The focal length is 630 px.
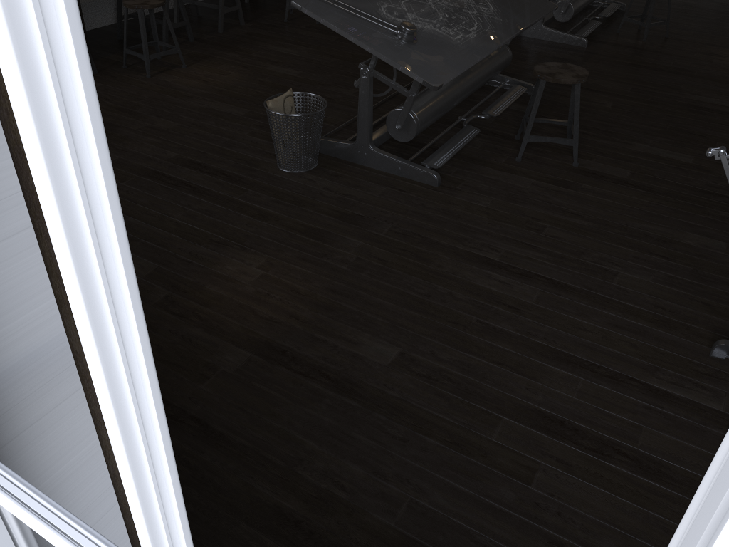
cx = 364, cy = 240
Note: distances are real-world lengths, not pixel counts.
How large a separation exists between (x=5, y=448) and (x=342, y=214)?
2538 millimetres

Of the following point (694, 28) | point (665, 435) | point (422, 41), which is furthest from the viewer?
point (694, 28)

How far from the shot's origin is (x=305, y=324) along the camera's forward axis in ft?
8.29

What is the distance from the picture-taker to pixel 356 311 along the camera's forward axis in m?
2.60

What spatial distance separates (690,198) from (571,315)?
55.1 inches

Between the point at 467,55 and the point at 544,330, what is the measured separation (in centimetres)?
164

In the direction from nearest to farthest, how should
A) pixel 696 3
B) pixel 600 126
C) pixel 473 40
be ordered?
pixel 473 40 < pixel 600 126 < pixel 696 3

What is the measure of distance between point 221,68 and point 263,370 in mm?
3426

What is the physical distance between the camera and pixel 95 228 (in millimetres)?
280

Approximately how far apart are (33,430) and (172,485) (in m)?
0.49

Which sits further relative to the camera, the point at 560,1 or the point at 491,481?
the point at 560,1

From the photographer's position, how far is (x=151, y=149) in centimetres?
382

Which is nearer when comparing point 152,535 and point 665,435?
point 152,535

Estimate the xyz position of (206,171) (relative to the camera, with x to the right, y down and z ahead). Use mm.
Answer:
(-900, -395, 3597)

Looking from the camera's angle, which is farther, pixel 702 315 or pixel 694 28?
pixel 694 28

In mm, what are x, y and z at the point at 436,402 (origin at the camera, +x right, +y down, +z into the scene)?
(250, 564, 2204)

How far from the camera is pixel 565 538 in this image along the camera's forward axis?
70.6 inches

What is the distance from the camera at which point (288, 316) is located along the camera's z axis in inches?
101

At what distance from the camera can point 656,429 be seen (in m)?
2.13

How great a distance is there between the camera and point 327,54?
215 inches

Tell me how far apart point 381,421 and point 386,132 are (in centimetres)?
209

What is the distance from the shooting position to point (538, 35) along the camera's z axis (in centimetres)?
604

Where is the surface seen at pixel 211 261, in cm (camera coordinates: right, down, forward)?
(-69, 10, 287)
